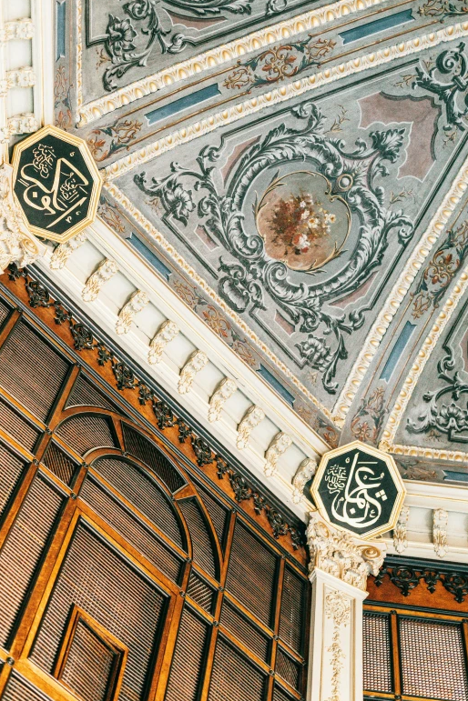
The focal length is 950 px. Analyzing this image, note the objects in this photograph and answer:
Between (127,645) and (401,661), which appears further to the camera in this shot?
(401,661)

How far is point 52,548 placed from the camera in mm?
6880

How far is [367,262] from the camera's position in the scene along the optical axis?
10194 mm

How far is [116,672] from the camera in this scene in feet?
22.5

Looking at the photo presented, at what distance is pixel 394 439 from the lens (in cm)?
1038

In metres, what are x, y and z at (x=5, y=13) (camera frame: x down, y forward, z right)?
(-2.69, 7.61, -1.83)

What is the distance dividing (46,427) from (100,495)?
27.9 inches

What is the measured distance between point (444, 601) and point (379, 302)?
10.4ft

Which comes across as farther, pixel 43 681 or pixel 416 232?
pixel 416 232

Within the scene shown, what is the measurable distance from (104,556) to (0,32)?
419 cm

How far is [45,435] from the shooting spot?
24.4ft

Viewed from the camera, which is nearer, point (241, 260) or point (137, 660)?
point (137, 660)

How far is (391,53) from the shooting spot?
937 centimetres

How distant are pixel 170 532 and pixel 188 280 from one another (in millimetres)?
2612

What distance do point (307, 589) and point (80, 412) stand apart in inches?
111

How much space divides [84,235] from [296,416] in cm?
284

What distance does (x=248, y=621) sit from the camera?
321 inches

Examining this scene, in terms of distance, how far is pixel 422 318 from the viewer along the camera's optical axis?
407 inches

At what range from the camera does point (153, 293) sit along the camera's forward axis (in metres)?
9.01

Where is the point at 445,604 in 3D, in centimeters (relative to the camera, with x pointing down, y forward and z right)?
(245, 920, 204)

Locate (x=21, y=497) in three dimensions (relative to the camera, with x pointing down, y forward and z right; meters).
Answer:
(1.06, 6.86, -1.53)
